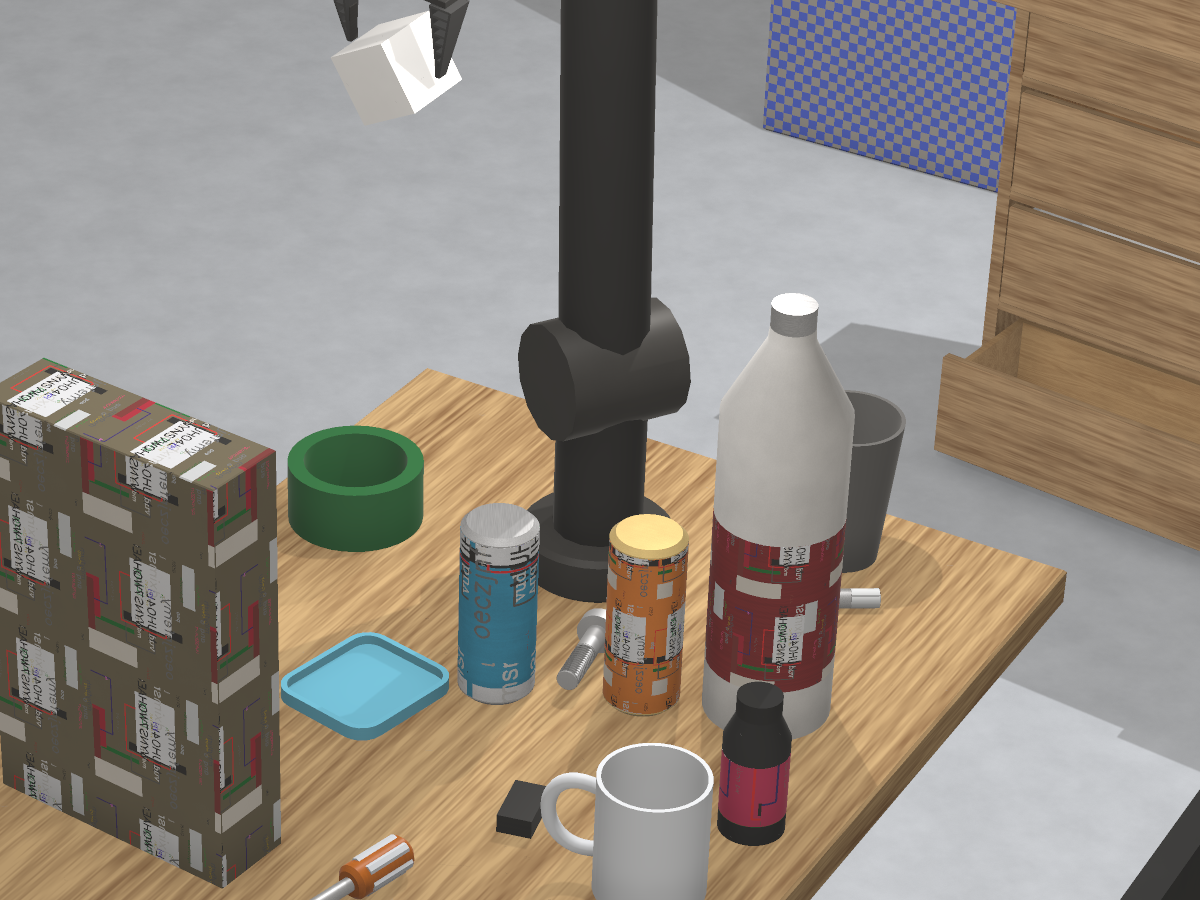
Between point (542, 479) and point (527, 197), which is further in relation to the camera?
point (527, 197)

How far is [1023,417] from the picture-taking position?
12.488ft

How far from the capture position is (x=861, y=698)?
242.5 cm

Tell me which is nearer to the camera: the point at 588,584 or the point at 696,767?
the point at 696,767

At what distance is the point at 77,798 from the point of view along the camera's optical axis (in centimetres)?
226.6

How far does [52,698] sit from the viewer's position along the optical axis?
7.342 ft

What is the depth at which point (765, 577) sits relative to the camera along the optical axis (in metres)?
2.31

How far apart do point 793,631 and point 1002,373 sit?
1.52 meters

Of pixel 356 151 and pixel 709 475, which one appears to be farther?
pixel 356 151

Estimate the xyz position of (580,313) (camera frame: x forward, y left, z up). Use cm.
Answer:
(242.6, 1.3, 9.4)

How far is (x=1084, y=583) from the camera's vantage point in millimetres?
3706

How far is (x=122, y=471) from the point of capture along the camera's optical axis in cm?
210.8

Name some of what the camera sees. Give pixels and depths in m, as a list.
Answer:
- block (520,810): 2.279 m
- box (139,621): 2.157 m

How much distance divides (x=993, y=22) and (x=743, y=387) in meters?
2.19

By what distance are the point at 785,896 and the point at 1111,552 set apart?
5.228ft

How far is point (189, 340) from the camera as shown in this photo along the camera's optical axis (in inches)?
160.82

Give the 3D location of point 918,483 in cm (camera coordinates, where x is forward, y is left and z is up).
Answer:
(386.9, -34.9, -3.7)

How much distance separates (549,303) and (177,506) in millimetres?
2119
